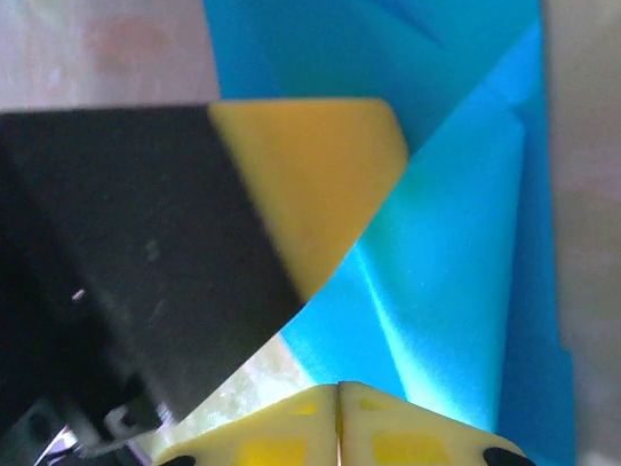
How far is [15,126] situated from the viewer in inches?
2.56

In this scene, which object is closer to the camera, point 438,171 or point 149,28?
point 438,171

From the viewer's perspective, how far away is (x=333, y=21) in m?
0.10

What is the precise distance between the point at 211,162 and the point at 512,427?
0.08 metres

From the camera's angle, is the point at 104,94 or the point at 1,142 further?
the point at 104,94

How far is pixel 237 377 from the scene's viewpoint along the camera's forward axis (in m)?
0.19

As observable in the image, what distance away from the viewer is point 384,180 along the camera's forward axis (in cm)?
8.5

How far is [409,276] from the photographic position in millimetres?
103

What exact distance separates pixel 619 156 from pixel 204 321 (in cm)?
7.1

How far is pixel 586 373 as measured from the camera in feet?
0.26

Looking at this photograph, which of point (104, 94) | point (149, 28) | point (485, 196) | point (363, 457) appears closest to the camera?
point (363, 457)

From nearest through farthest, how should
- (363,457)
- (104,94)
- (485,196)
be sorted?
(363,457), (485,196), (104,94)

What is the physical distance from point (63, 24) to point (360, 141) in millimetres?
215

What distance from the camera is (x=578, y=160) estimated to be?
72 millimetres

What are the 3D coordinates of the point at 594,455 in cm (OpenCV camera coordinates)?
(5.5, 4.3, 8.3)

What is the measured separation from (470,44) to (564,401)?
70mm

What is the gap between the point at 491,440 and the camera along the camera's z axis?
0.07 metres

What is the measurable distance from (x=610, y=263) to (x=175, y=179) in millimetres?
72

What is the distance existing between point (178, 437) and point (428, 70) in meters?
0.27

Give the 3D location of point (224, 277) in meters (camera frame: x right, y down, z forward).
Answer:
(-0.014, 0.007, 0.072)

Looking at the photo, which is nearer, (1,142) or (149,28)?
(1,142)

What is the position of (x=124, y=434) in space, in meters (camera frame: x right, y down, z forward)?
(-0.036, 0.039, 0.087)

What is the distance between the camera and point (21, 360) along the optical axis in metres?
0.08
